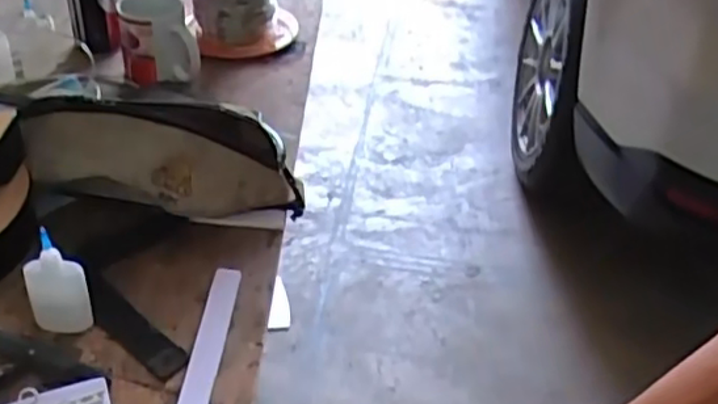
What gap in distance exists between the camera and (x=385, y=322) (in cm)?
168.9

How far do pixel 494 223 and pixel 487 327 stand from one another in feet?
1.248

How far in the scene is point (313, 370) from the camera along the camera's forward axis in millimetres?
1551

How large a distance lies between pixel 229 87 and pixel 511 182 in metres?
1.420

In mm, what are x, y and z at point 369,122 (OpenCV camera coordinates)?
(29, -252, 2346)

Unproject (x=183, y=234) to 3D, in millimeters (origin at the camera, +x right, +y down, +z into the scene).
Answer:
(-168, 31, 691)

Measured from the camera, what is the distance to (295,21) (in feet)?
3.448

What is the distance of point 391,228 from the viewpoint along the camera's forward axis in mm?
1954

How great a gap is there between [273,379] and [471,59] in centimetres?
176.9

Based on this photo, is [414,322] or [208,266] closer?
[208,266]

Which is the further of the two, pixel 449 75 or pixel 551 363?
pixel 449 75

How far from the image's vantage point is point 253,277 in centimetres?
65.6

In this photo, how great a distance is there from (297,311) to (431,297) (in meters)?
0.324

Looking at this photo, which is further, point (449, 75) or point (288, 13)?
point (449, 75)

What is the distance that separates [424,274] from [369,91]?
0.897m

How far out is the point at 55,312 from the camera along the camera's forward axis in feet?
1.910

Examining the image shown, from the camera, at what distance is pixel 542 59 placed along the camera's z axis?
2140 mm

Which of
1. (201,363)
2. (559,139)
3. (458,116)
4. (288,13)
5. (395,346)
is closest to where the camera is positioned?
(201,363)

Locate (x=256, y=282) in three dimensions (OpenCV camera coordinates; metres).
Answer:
(-0.092, 0.072, 0.653)

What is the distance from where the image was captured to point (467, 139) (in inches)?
91.82

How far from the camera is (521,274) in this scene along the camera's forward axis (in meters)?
1.899

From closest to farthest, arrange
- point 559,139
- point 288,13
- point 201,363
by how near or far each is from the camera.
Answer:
point 201,363
point 288,13
point 559,139

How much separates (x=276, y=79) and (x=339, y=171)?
3.989 ft
